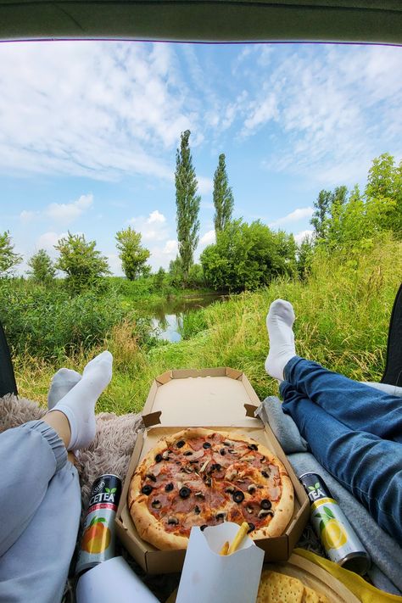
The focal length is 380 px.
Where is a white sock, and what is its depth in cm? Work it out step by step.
Position in the image: (86, 400)
Endpoints: (69, 449), (102, 352)
Size in pixels = sqrt((102 - 69)**2 + (449 - 352)**2) = 102 px
Real size ~ 21.3 cm
Distance = focal length * real size / size in pixels = 380 * 21.3 / 102 = 79.4 cm
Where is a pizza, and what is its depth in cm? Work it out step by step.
Position in the image: (208, 488)
Endpoints: (128, 493), (291, 482)
Size in pixels = sqrt((291 - 128)**2 + (493 - 482)**2) = 163 px
Real size ~ 25.3 cm
Distance = focal length * real size / size in pixels = 380 * 25.3 / 163 = 59.0 cm
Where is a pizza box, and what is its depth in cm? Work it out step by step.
Position in the image: (214, 413)
Endpoints: (178, 571), (203, 369)
Size in pixels = sqrt((203 - 178)**2 + (571 - 369)**2) = 204 px
Real size ~ 47.5 cm
Distance = focal length * real size / size in pixels = 380 * 47.5 / 204 = 88.5 cm
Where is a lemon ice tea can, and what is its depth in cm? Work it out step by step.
Position in the image: (333, 527)
Endpoints: (304, 473), (361, 574)
Size in pixels = sqrt((361 - 304)**2 + (574 - 473)**2) = 116 px
Real size ~ 15.8 cm
Distance = focal length * real size / size in pixels = 380 * 15.8 / 116 = 51.8 cm
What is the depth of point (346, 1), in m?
0.86
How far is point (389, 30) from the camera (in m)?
0.92
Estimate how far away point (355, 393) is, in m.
0.71
